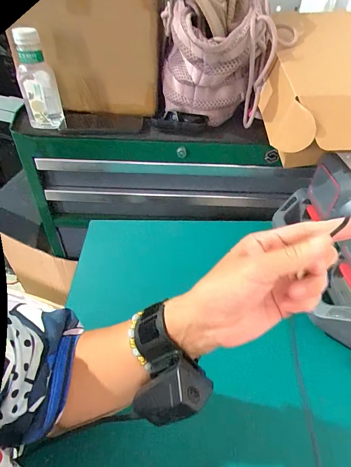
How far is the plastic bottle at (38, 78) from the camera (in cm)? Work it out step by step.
Opposite edges: (23, 26), (48, 129)
Physical size ≈ 19.0 cm
Apparent size = √((48 − 23)² + (129 − 26)²) = 106 px
Focal length ≈ 300 px
Distance from the camera = focal length × physical size / apparent size = 300 × 19.0 / 106 = 53.8 cm
